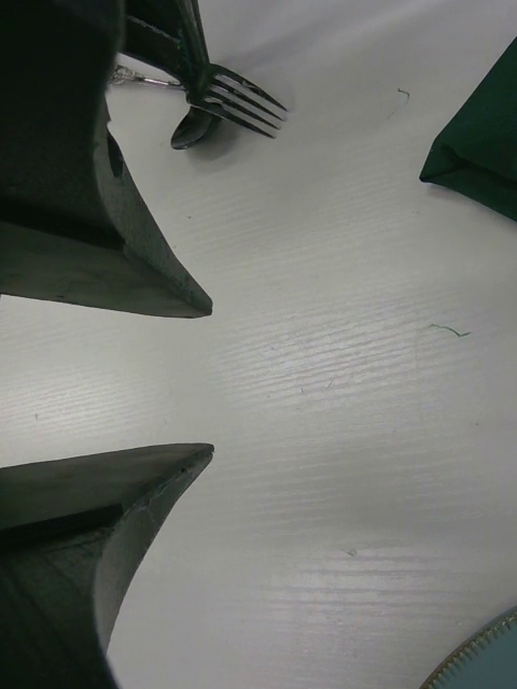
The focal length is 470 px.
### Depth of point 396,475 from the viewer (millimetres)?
Approximately 194 millimeters

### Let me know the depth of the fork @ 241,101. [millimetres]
Approximately 292 millimeters

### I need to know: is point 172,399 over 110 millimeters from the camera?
Yes

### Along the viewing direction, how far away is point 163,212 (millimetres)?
Approximately 306 millimeters

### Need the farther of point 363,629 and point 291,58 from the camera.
Point 291,58

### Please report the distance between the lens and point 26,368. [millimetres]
Approximately 319 millimeters

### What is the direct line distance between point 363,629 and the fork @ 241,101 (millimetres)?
Approximately 290 millimeters

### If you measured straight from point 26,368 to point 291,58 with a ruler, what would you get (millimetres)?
Approximately 264 millimeters

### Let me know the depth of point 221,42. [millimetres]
Approximately 334 millimeters

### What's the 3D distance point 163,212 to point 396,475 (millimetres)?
Approximately 216 millimeters

